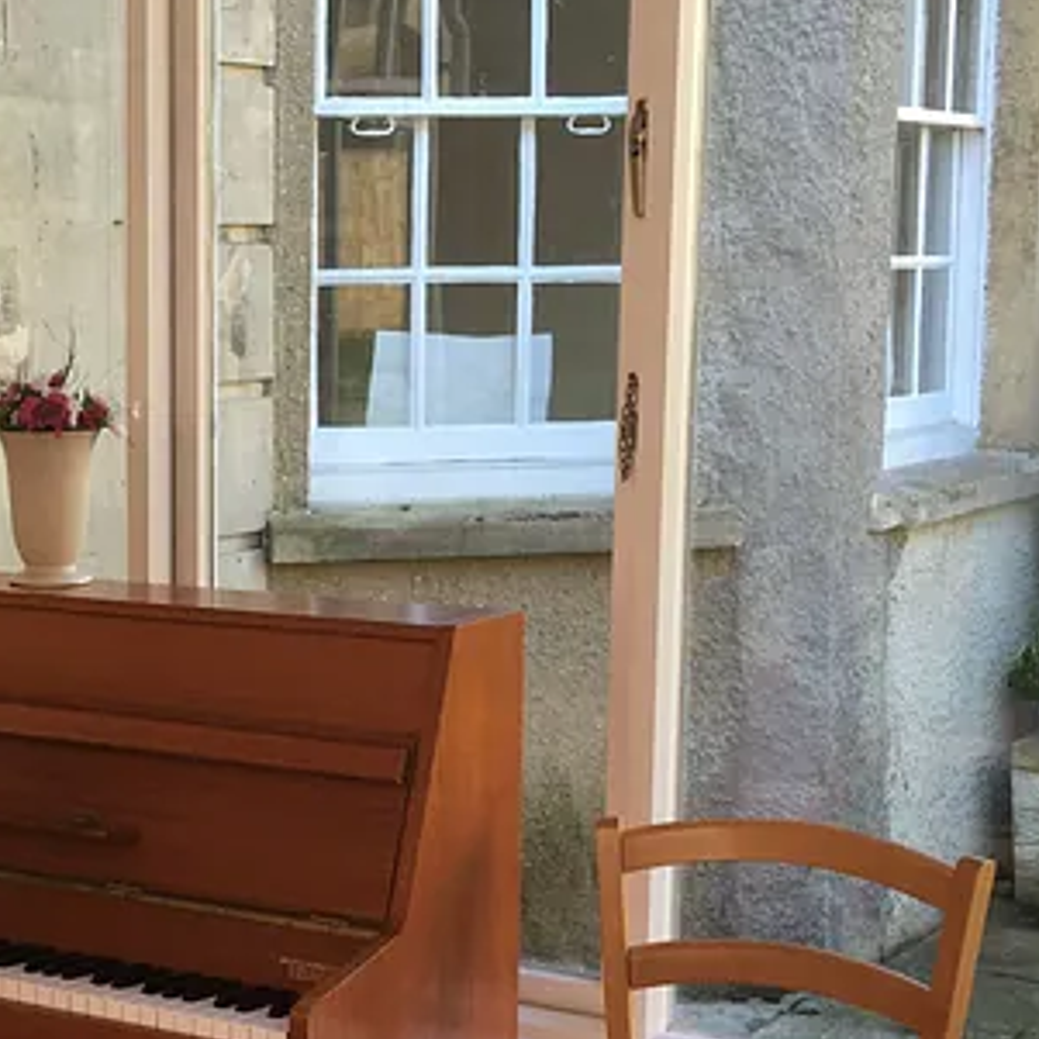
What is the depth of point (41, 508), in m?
3.19
